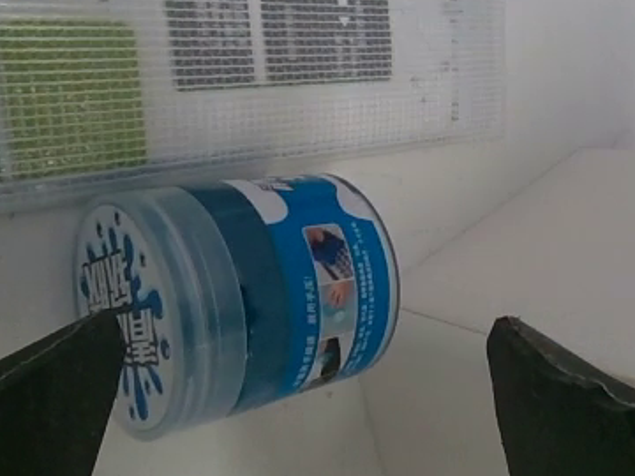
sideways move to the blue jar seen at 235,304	left by 1.7cm
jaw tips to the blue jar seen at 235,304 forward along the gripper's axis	1.2cm
